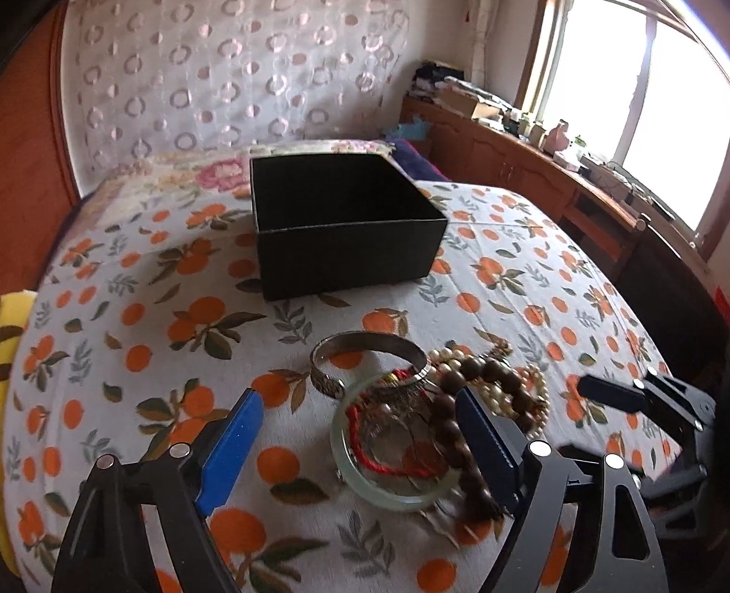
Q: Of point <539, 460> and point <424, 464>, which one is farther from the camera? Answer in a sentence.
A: Comparing point <424, 464> with point <539, 460>, the object at greater depth is point <424, 464>.
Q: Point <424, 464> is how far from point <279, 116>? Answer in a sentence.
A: In the real scene, point <279, 116> and point <424, 464> are separated by 83.4 in, point to point.
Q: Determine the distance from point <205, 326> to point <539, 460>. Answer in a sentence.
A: The Euclidean distance from point <205, 326> to point <539, 460> measures 7.4 in.
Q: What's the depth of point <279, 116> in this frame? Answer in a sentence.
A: The scene depth at point <279, 116> is 65.3 in.
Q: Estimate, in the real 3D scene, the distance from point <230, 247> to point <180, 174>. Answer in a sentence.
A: The direct distance between point <230, 247> and point <180, 174> works out to 39.6 in.
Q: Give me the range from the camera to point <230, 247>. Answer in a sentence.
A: In camera coordinates, point <230, 247> has a depth of 8.7 in.
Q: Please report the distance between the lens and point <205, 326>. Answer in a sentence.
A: The camera sees point <205, 326> at a depth of 6.6 in.
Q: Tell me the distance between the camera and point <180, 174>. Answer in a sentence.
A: Measured from the camera, point <180, 174> is 35.1 in away.
